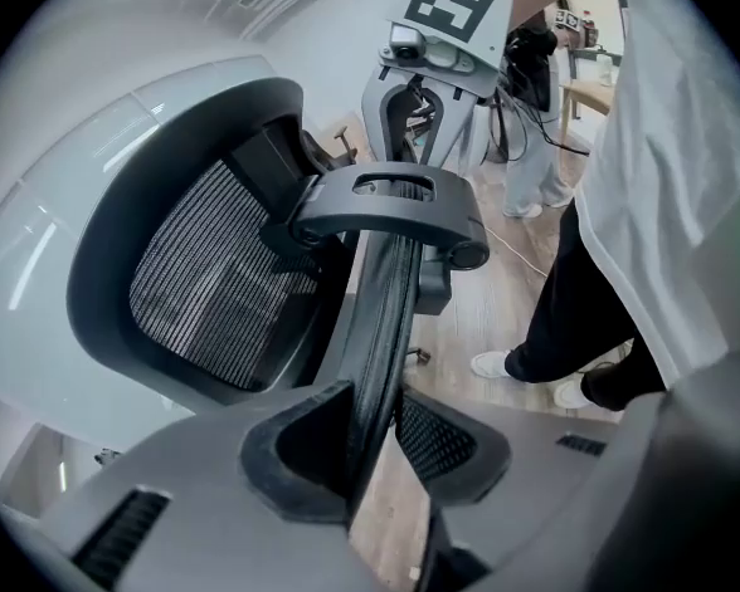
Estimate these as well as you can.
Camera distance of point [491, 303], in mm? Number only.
837
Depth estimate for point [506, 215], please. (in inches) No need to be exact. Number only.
40
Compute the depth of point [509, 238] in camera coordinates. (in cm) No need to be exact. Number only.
94
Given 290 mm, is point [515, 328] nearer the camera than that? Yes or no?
No
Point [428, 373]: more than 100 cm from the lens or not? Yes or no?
No
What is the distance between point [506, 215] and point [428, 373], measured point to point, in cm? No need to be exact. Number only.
110
